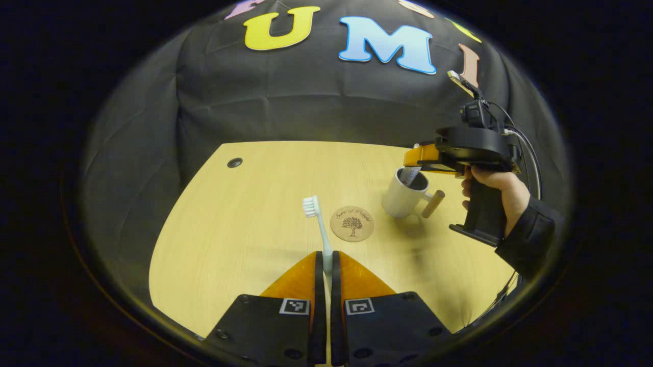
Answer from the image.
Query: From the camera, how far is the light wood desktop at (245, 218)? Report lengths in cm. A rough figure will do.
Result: It's roughly 34 centimeters from the lens.
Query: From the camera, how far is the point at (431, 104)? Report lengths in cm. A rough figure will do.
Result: It's roughly 47 centimeters from the lens.
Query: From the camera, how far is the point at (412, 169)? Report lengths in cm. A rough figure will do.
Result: It's roughly 29 centimeters from the lens.
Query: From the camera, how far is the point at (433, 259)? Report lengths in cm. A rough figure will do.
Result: It's roughly 29 centimeters from the lens.
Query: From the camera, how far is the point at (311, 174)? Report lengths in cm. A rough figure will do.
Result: It's roughly 46 centimeters from the lens.
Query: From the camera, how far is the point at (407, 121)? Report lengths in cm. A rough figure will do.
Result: It's roughly 56 centimeters from the lens.
